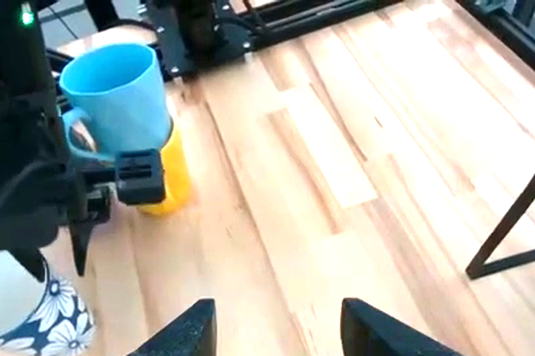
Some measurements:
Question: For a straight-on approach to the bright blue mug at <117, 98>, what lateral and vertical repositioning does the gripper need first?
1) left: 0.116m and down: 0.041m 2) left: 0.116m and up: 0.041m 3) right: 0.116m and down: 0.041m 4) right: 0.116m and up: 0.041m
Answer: 2

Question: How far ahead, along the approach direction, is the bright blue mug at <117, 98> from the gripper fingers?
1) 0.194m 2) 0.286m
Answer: 2

